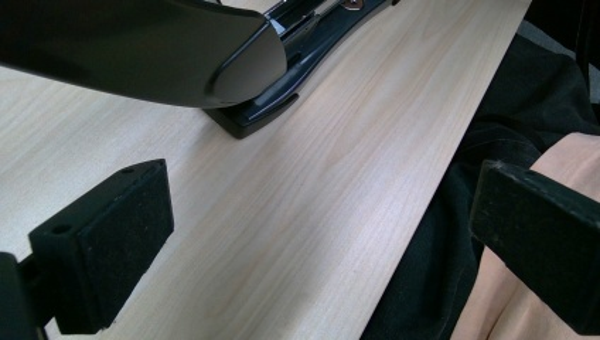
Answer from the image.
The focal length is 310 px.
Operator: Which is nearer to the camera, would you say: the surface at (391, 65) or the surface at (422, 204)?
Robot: The surface at (422, 204).
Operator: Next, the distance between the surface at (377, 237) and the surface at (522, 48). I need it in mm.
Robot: 303 millimeters.
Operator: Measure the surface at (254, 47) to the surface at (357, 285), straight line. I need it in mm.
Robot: 135 millimeters.
